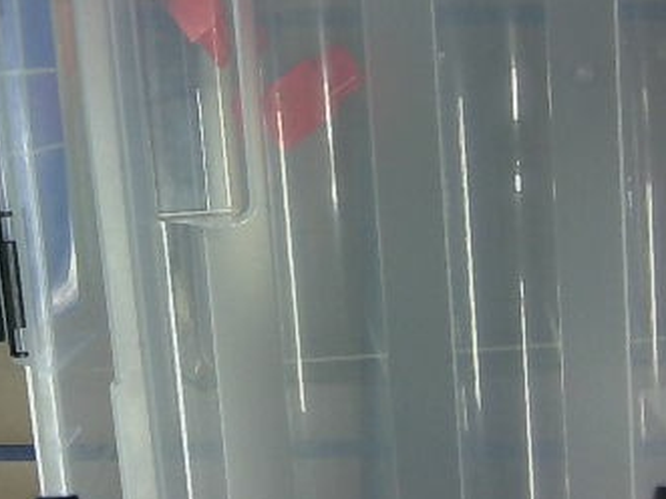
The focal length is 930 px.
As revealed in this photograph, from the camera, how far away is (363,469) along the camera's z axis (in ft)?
1.719

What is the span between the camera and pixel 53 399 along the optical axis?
1.104ft

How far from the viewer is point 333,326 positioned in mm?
506

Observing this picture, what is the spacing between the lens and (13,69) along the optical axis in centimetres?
31.1

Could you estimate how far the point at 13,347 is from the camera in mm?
337
